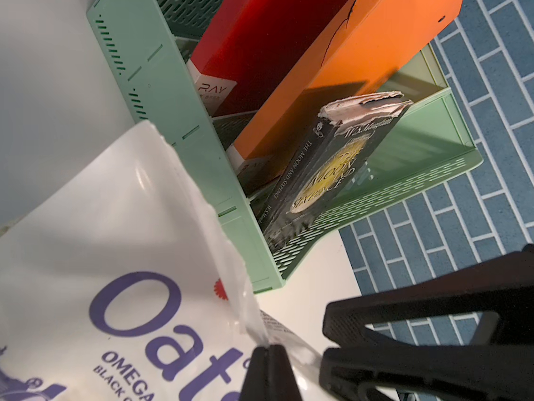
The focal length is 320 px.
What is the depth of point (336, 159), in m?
0.29
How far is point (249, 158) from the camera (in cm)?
29.7
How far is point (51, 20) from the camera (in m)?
0.30
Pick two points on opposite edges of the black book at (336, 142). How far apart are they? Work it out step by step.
True size: about 16.0 cm
Opposite edges: (263, 233), (377, 93)
Size in the image = sqrt((377 - 263)^2 + (233 - 93)^2) = 181 px
